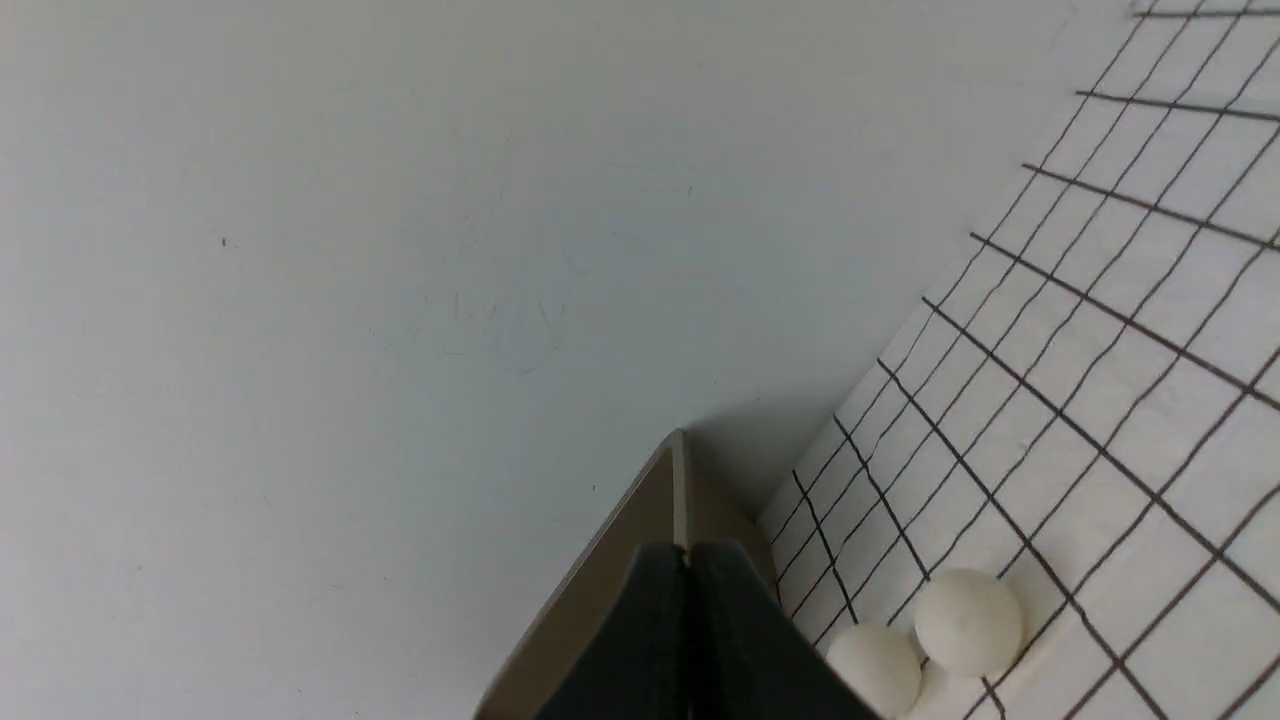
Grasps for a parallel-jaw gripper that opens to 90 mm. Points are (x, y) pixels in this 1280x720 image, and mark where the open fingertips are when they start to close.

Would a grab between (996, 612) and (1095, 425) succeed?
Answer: No

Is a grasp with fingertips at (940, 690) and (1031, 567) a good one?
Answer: Yes

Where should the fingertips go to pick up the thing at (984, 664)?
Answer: [[956, 708], [1019, 560]]

